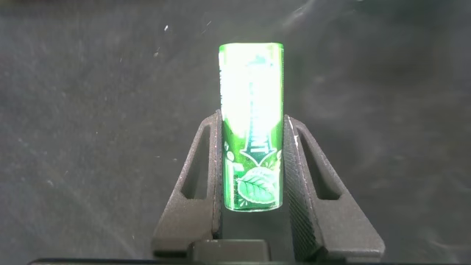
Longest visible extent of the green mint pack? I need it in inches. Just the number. 3.0
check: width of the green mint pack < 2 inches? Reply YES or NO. YES
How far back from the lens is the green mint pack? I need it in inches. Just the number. 4.1
